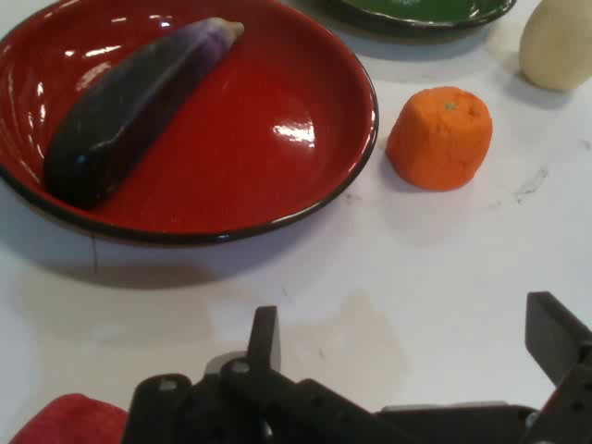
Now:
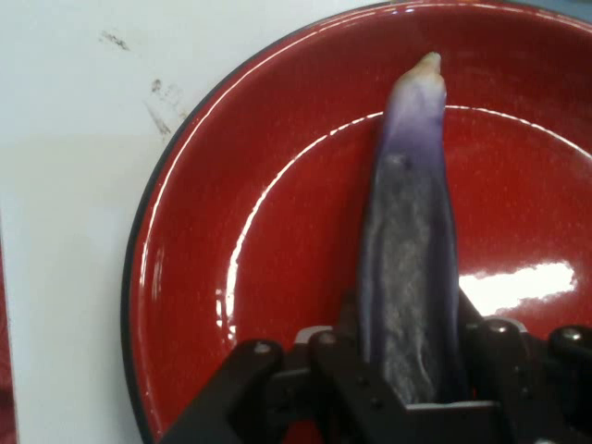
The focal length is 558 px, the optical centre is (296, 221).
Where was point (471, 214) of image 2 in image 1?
[217, 94]
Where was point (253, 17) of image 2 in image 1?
out of view
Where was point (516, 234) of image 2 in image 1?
[236, 109]
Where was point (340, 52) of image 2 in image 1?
out of view
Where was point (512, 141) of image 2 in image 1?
[260, 73]
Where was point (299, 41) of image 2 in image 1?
out of view
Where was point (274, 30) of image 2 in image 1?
out of view
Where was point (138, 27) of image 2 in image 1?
out of view
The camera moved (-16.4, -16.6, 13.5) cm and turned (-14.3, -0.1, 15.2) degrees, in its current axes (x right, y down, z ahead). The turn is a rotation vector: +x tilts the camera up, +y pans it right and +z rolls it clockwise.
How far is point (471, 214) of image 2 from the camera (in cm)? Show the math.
Match in image 1: (217, 94)
Lens distortion: small
Corrected for the turn = (217, 94) rotated by (14.3, 0.1, -15.2) degrees = (158, -34)
Parallax in x = 158 - 471 = -313 px
Pixels from centre = 158 - 296 = -138 px
Depth = (focal length × move right - pixels from centre × move ahead) / parallax = (558 × (-16.4) - (-138) × 13.5) / (-313) = (-9151.2 - (-1863)) / (-313) = -7288.2 / (-313) = 23.3 cm
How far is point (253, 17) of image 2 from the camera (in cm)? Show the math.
Match in image 1: out of view, so can't triangulate
Depth ≈ 28.5 cm
